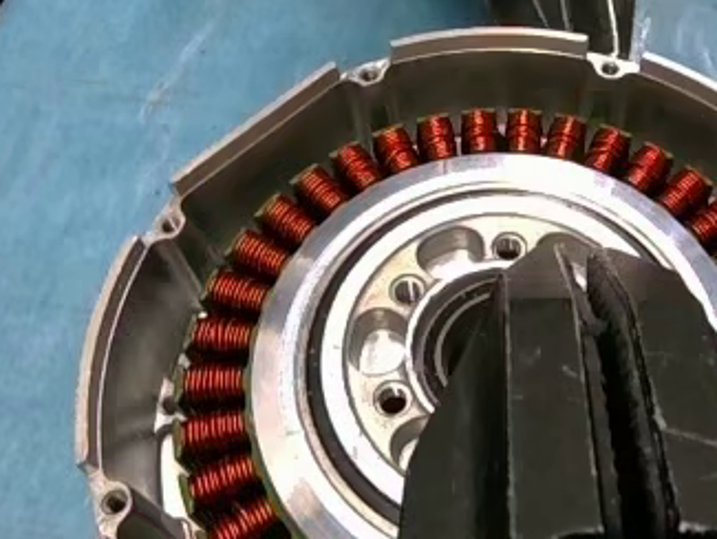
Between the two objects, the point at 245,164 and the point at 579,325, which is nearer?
the point at 579,325

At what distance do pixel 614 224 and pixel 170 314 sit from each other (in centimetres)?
6.0

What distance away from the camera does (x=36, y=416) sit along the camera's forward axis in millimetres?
156

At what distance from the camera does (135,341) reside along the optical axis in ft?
0.374

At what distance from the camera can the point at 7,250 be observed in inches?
6.89

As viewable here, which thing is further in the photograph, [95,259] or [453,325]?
[95,259]

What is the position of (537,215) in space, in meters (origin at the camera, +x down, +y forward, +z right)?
(-0.007, 0.113, 0.024)

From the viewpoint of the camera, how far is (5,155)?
7.41 inches

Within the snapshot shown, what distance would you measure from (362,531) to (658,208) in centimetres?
5.5

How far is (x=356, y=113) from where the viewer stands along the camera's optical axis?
126mm

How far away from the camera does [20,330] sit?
16.5 centimetres

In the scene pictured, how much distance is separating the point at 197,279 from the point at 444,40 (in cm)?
4.7

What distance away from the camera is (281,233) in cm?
12.1

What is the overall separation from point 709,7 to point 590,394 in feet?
0.483

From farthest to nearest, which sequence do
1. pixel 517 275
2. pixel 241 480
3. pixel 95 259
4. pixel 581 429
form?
1. pixel 95 259
2. pixel 241 480
3. pixel 517 275
4. pixel 581 429

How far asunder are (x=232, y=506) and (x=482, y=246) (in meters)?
0.043

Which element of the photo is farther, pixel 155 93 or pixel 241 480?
pixel 155 93

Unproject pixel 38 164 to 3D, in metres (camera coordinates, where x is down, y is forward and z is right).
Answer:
(-0.022, 0.186, -0.064)

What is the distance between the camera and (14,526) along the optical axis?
14.6 cm

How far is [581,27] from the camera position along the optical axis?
0.133m

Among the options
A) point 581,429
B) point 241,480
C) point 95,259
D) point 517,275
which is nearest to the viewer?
point 581,429

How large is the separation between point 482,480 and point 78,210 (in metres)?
0.135

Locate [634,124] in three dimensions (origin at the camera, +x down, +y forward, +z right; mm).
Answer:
(-21, 121, 40)
